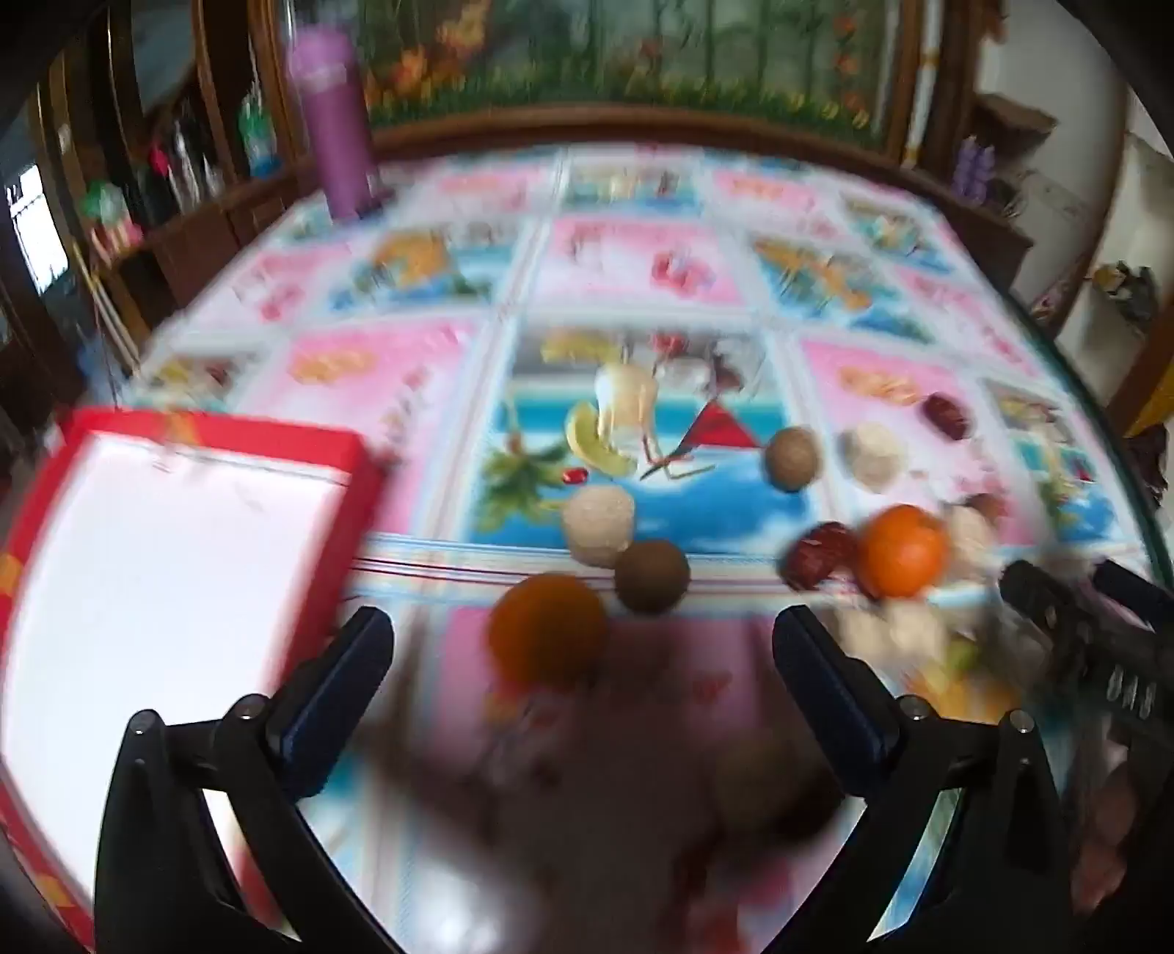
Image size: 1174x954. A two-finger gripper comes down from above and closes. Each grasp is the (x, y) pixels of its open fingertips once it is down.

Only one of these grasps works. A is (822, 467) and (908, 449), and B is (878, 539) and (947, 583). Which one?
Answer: A

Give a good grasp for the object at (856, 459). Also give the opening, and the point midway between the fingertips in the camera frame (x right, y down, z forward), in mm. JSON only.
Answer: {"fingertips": [[826, 425], [912, 496]], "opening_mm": 48, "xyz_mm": [117, -10, 156]}

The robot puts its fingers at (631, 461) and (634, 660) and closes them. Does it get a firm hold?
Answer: No

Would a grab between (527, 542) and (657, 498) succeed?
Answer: Yes

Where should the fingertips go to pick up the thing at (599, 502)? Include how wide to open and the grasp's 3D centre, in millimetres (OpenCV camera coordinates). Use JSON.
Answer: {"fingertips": [[547, 459], [723, 666]], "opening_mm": 88, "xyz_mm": [14, 21, 134]}

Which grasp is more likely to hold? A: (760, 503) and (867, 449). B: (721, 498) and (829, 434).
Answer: B

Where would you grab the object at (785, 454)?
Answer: [[747, 484], [824, 456]]

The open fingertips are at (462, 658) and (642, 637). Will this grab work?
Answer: Yes

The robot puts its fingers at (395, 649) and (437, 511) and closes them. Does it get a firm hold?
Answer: No

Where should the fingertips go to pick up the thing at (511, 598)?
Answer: [[459, 666], [642, 620]]

